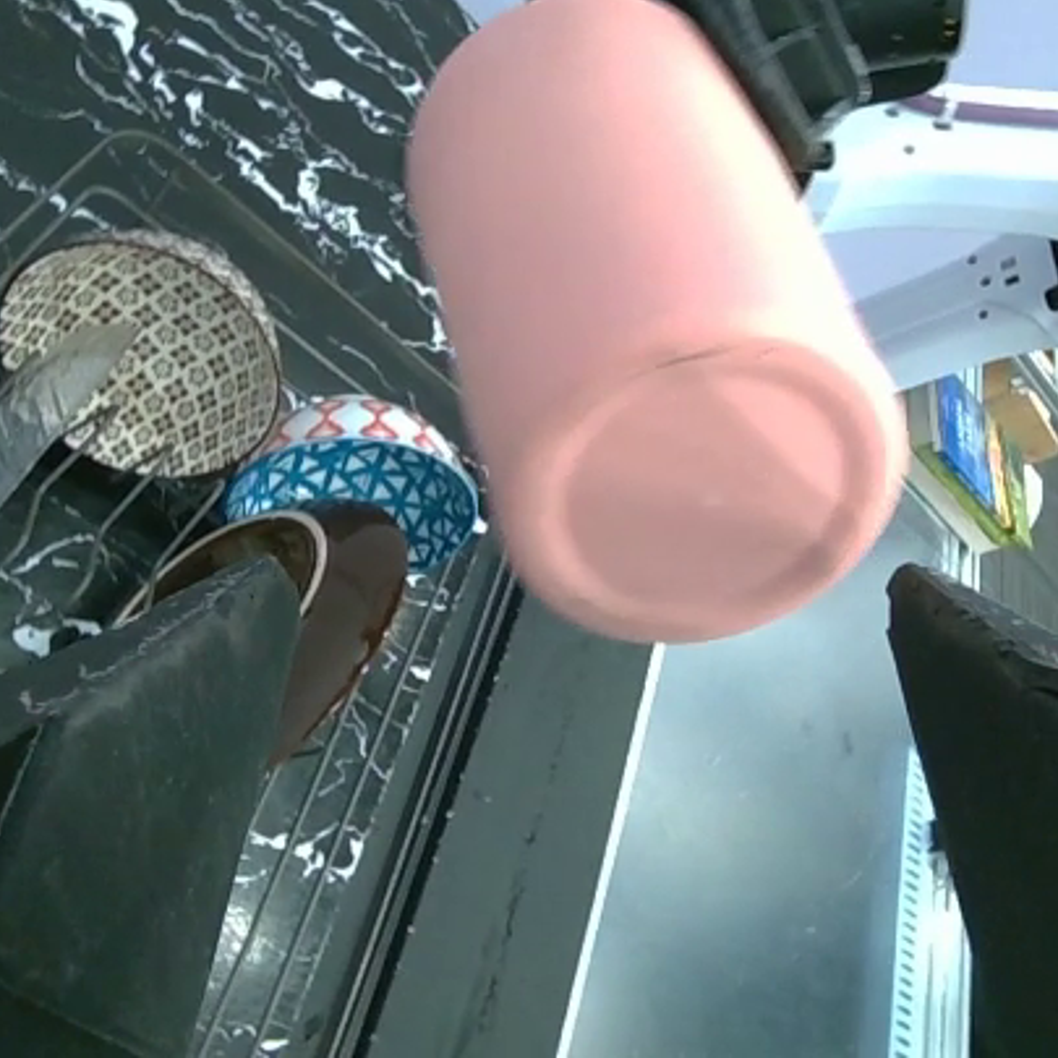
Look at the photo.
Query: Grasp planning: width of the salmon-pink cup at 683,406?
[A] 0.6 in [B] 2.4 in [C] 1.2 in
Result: B
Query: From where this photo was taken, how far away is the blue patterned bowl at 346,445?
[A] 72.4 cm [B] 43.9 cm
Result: B
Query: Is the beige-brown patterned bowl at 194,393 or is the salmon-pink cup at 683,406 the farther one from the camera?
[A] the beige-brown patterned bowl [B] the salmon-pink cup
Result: A
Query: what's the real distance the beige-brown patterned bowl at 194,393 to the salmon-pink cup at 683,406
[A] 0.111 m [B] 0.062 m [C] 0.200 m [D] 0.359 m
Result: D
